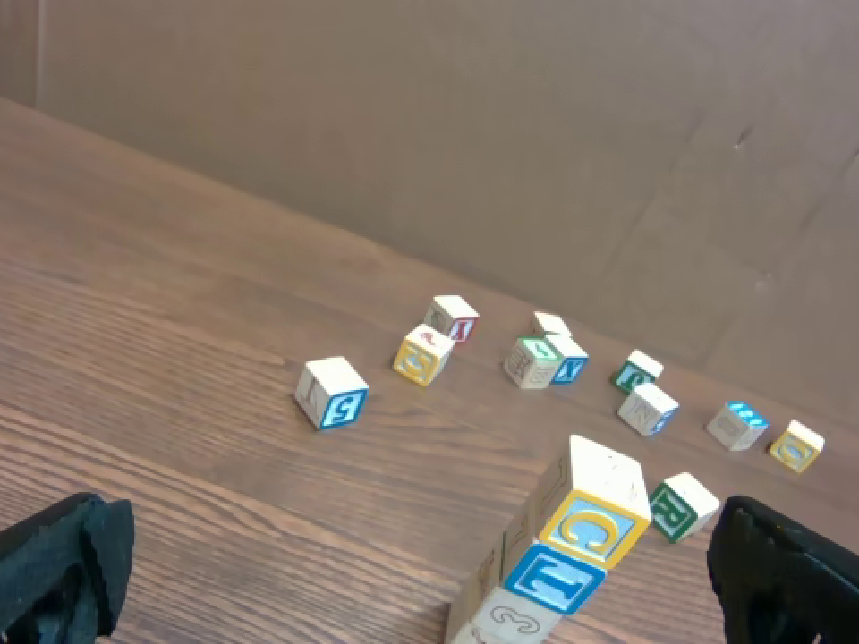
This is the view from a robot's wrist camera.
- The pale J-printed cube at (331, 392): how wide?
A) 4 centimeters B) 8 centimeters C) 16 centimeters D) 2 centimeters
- A
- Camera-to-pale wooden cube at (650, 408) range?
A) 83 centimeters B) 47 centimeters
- B
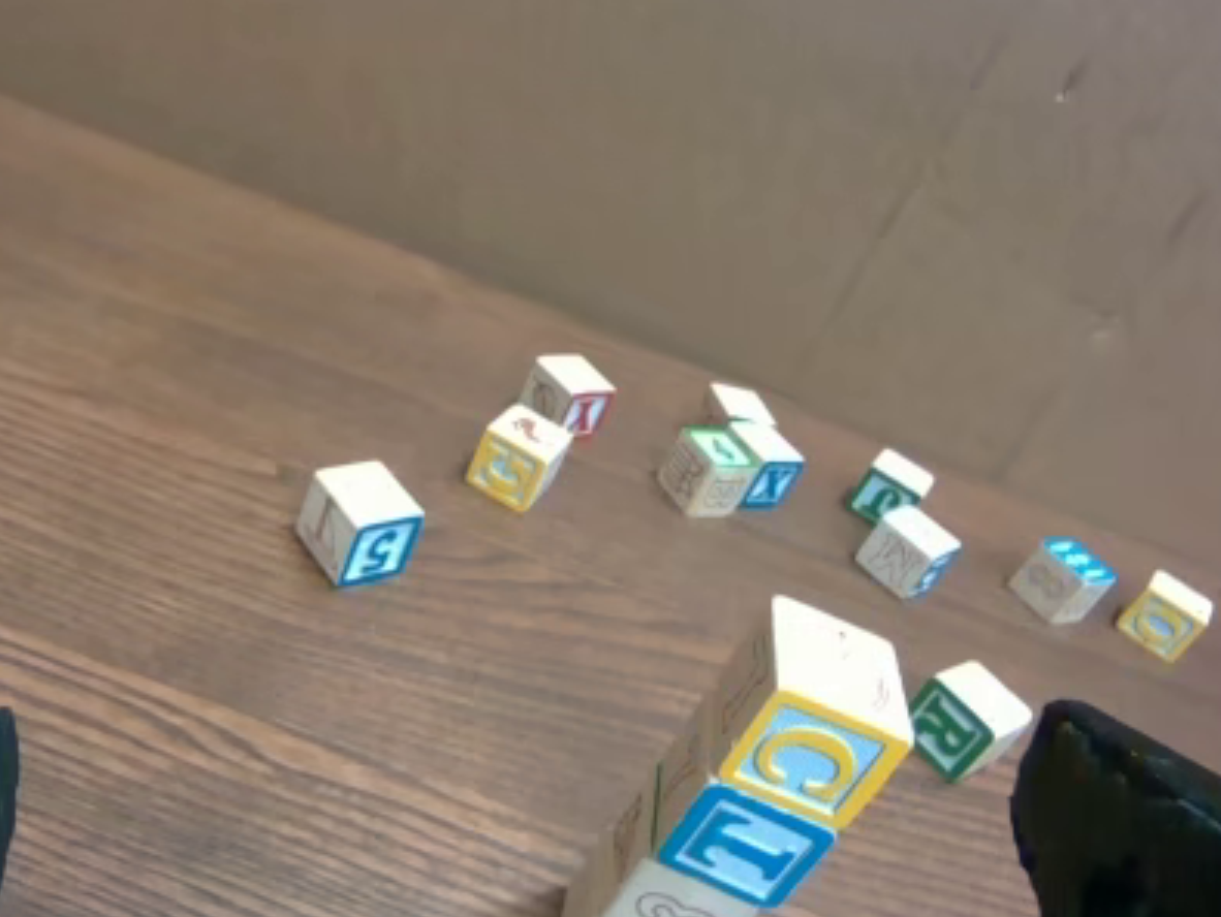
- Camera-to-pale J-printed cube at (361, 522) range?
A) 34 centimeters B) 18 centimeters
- A
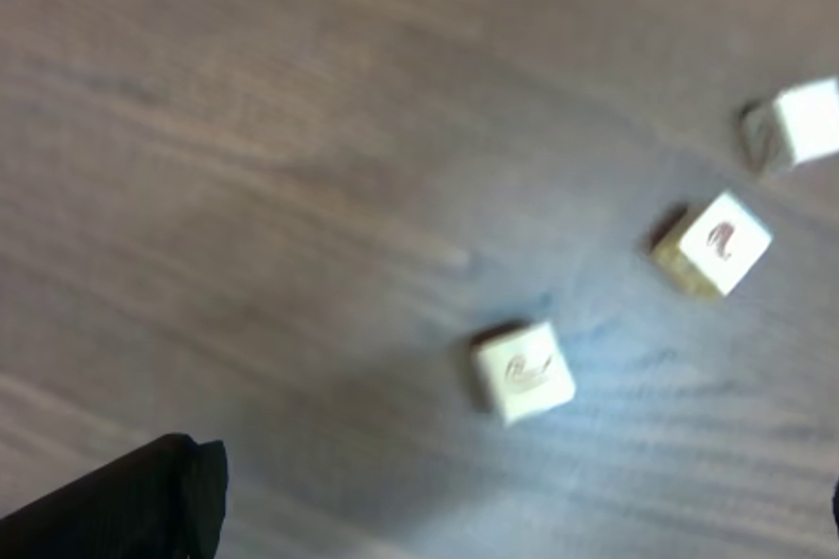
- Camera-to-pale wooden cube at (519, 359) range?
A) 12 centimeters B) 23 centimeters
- B
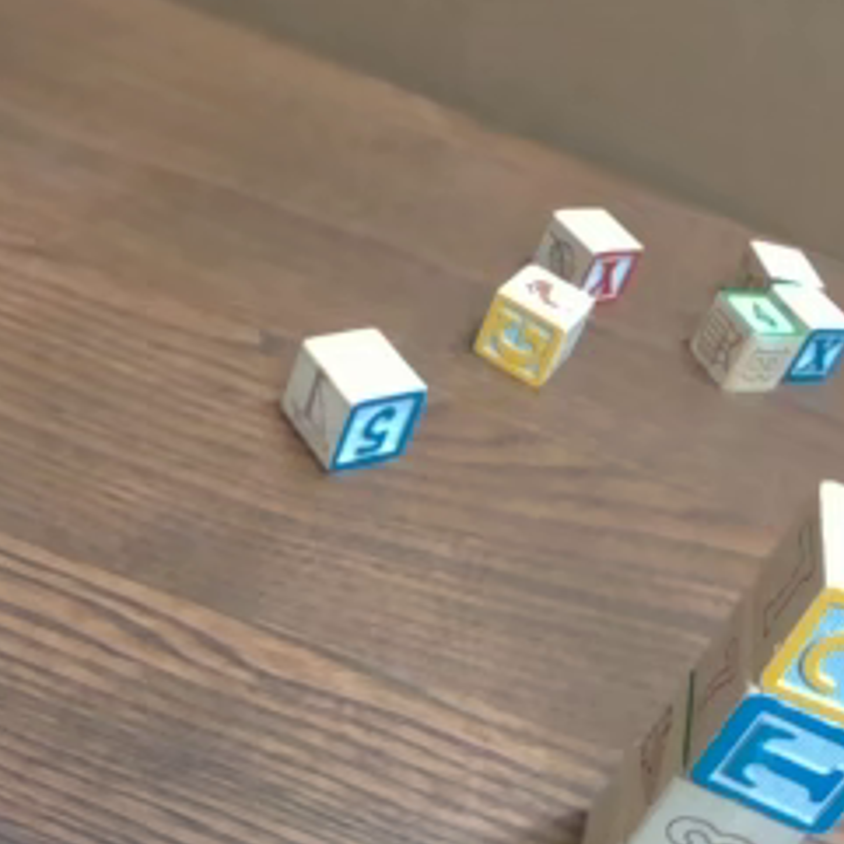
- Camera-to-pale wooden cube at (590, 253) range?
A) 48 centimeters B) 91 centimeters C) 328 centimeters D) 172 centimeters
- A
